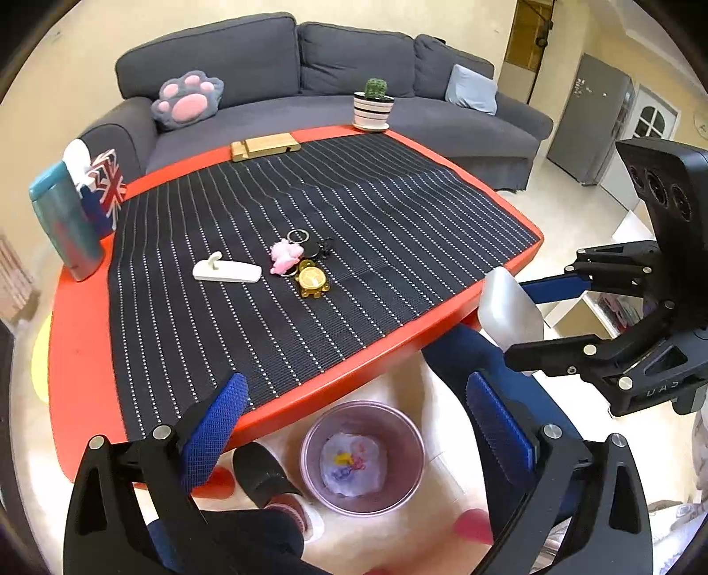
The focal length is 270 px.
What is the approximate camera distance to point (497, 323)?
127mm

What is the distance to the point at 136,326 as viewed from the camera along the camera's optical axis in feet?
0.66

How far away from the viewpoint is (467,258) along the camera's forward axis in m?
0.30

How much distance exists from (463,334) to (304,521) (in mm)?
449

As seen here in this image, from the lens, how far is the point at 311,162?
0.42 meters

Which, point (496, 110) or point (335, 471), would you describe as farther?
point (496, 110)

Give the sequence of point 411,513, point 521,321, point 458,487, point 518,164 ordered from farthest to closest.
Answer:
point 518,164 > point 458,487 > point 411,513 > point 521,321

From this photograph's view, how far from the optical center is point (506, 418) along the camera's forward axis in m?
0.07

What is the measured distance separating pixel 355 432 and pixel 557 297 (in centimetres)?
51.5

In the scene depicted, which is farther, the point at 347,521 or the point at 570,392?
the point at 570,392

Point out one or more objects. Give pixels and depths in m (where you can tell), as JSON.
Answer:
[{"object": "trash bin", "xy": [309, 459], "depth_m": 0.400}, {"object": "wooden stand", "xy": [264, 145], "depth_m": 0.429}, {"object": "teal bottle", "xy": [67, 226]}, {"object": "potted cactus", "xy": [373, 105], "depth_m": 0.496}, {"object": "grey sofa", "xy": [275, 66]}, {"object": "orange table", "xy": [79, 344]}]

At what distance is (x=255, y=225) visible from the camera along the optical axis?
29.7 cm

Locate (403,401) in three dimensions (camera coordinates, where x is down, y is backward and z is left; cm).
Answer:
(26.9, -66.0, -12.4)

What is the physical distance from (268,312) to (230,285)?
2.11 inches

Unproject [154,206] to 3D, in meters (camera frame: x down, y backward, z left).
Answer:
(-0.142, -0.322, 0.313)

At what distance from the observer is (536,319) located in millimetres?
147

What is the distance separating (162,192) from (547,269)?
1.41 metres

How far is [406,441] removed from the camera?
445 millimetres
